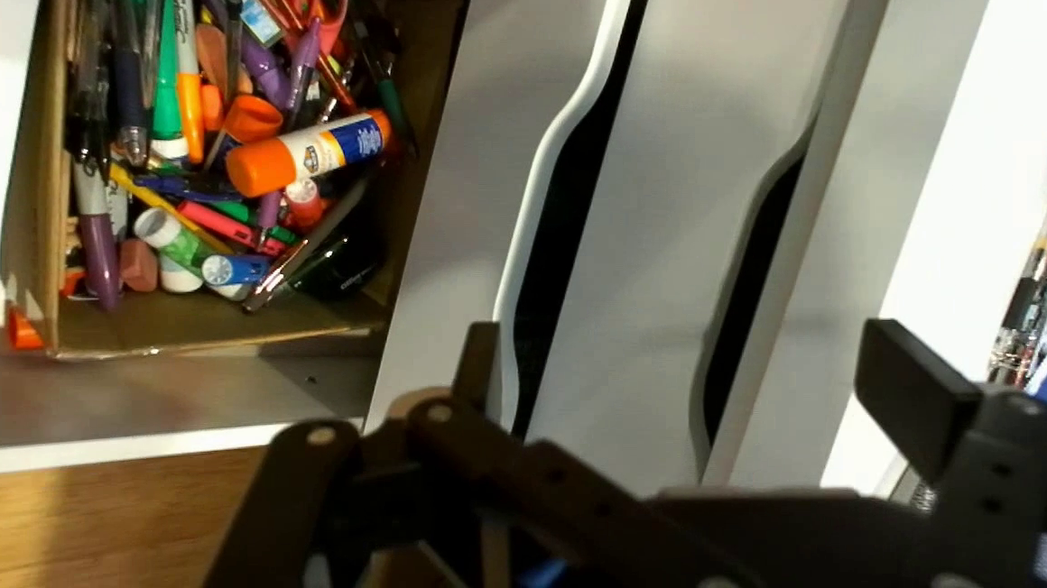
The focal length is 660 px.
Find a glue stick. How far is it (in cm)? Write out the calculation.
Position in the image: (272, 162)
Edges: (229, 177), (390, 127)
Size in pixels = sqrt((390 - 229)^2 + (177 - 127)^2) = 169 px
Actual size: about 9.8 cm
Depth = focal length * actual size / size in pixels = 660 * 9.8 / 169 = 38.3 cm
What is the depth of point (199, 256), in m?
0.374
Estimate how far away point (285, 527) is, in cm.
8.8
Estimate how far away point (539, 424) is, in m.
0.352
